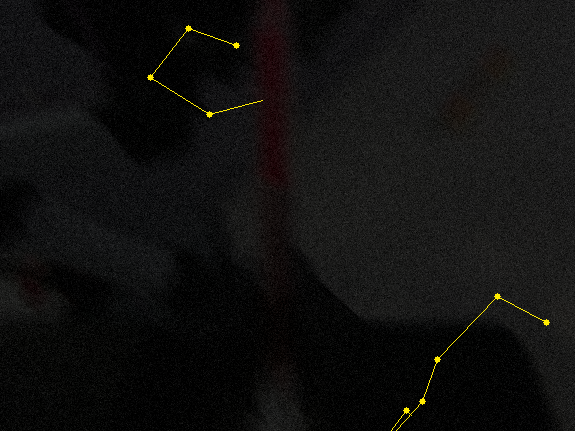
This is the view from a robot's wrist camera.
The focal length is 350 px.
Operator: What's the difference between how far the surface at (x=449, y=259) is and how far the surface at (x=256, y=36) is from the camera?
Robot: approximately 34.8 cm
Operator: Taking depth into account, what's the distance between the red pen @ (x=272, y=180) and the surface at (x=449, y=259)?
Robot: approximately 38.8 cm
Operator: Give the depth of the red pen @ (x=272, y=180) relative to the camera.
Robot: approximately 8.1 cm
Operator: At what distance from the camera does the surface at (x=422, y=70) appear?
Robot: approximately 58.6 cm
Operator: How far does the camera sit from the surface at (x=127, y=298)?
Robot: approximately 88.3 cm
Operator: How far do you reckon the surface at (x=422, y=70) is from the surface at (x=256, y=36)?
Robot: approximately 60.1 cm
